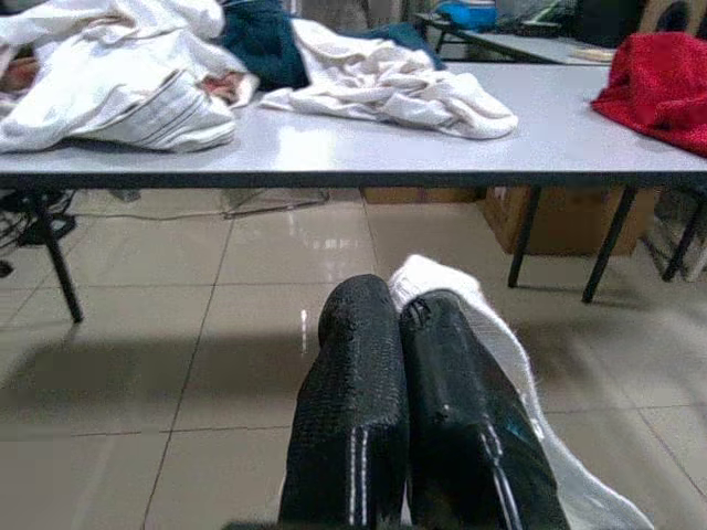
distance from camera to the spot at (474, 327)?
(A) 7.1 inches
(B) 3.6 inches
(B)
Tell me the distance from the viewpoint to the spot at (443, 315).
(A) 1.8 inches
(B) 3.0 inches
(B)
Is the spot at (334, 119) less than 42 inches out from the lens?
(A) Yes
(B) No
(A)
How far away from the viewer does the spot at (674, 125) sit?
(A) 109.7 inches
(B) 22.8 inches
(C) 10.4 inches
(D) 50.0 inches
(B)
